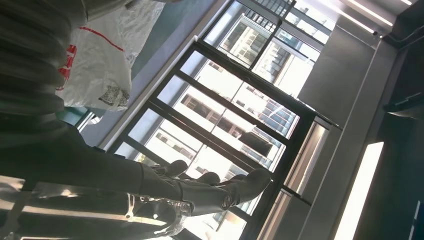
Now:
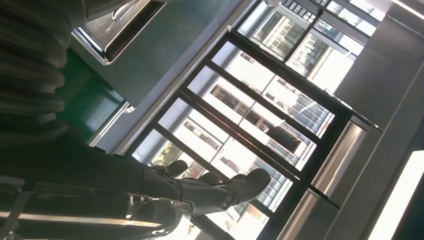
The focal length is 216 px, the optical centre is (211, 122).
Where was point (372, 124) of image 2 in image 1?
[333, 123]
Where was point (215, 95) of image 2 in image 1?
[186, 104]
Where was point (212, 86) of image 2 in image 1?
[183, 95]
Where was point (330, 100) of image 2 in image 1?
[296, 104]
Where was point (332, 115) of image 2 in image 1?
[298, 118]
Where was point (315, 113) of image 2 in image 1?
[283, 117]
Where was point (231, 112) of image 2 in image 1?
[203, 120]
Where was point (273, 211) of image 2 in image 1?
[250, 215]
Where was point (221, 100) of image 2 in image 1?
[193, 109]
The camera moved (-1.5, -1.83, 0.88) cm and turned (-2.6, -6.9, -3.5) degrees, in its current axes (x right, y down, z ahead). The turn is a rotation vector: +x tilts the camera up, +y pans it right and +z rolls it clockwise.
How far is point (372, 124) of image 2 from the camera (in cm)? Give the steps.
Same point in image 1: (333, 123)
Lens distortion: small
With the camera's turn undone = (333, 123) rotated by (2.6, 6.9, 3.5) degrees = (370, 122)
Parallax in x = 370 − 372 = -2 px, too small to triangulate
Depth ≈ 218.3 cm
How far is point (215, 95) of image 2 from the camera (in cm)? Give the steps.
Same point in image 1: (186, 104)
Lens distortion: small
With the camera's turn undone = (186, 104) rotated by (2.6, 6.9, 3.5) degrees = (213, 94)
Parallax in x = 213 − 215 = -2 px, too small to triangulate
Depth ≈ 265.4 cm
